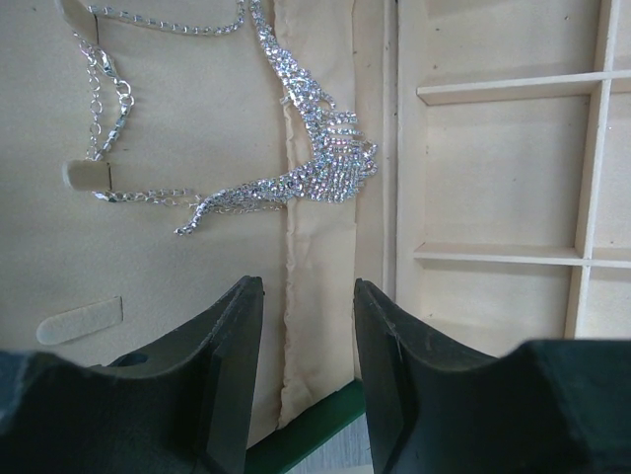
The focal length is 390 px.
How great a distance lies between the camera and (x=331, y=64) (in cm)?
16.6

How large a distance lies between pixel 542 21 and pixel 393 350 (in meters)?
0.198

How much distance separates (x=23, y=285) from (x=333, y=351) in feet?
0.446

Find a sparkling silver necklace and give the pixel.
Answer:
(320,177)

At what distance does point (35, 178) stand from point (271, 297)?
0.094m

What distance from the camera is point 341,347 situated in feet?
0.659

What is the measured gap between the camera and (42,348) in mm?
102

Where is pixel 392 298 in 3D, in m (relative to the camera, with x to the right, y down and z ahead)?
(0.038, 0.030, 0.193)

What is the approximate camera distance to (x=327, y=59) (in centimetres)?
16.4

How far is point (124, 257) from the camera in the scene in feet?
0.382

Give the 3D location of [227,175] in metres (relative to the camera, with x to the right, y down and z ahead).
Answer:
(-0.033, -0.023, 0.142)

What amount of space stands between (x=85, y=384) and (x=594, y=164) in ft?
0.659

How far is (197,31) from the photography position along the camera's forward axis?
0.422 ft

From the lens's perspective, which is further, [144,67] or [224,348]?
[144,67]

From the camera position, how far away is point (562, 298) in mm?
204

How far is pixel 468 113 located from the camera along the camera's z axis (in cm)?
21.3

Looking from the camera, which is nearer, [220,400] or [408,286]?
[220,400]

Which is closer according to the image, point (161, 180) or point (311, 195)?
point (161, 180)
